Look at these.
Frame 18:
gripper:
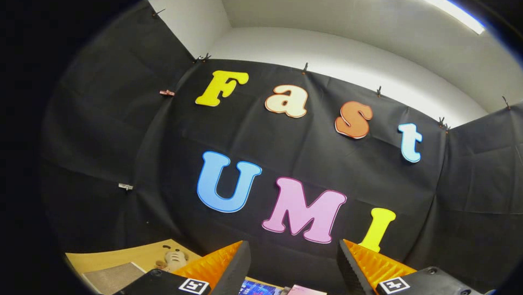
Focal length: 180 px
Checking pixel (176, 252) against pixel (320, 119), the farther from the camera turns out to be pixel (320, 119).
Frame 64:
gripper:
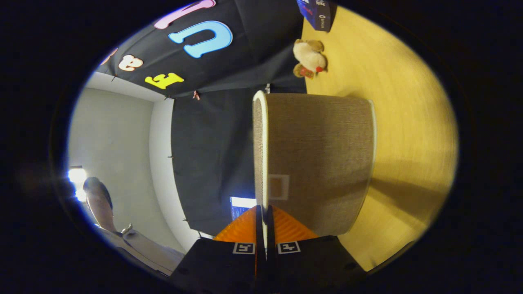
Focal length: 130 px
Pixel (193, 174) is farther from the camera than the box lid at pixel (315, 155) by 108.4cm.
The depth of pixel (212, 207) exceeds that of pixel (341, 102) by 109.2cm.
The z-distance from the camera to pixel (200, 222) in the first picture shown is 87.3cm.
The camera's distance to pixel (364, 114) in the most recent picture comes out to 13.0cm.
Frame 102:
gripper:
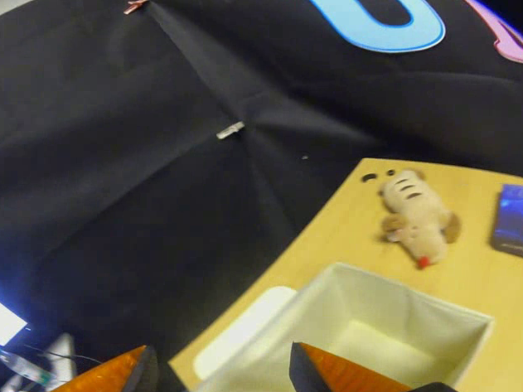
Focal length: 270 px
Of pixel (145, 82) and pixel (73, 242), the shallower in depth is pixel (73, 242).
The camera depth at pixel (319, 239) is 58.5cm.
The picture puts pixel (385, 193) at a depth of 55.7cm.
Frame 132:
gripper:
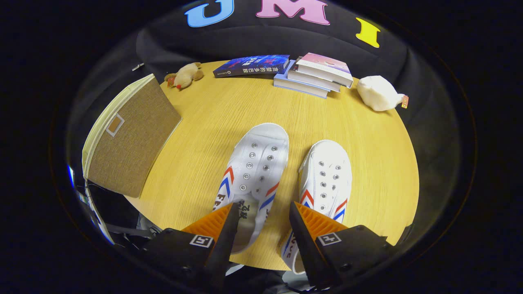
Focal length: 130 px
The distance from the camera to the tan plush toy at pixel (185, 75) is 37.4cm.
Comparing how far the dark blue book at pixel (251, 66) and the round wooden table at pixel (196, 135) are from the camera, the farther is the dark blue book.
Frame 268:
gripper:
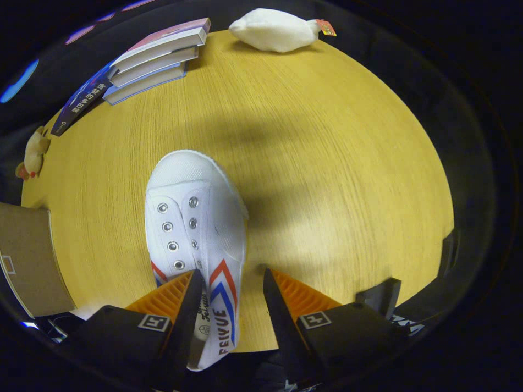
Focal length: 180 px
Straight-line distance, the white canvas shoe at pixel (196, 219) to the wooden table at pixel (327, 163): 14.5cm.
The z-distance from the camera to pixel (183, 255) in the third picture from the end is 85.0cm.
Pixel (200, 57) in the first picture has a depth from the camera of 146.6cm.
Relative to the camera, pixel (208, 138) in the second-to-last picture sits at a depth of 26.5cm.
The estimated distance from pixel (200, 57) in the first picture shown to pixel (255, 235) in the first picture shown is 176.2cm.
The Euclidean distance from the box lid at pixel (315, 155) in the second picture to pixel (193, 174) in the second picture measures 135.7cm.
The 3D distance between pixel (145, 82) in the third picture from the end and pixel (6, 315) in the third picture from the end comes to 87.2cm.
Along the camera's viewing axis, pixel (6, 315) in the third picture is 34.7cm out.
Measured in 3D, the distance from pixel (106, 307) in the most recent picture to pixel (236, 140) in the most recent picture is 20.4cm.
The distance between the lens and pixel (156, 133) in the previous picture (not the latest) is 22.4cm.
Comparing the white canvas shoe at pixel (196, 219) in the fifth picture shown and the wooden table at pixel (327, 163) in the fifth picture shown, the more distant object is the wooden table.
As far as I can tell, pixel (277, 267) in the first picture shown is 69.7cm from the camera.
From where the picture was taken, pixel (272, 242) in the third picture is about 105.7cm away.
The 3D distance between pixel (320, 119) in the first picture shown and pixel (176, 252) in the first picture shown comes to 108.3cm.
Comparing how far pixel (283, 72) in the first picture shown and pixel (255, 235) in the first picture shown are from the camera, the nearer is pixel (255, 235) in the first picture shown.
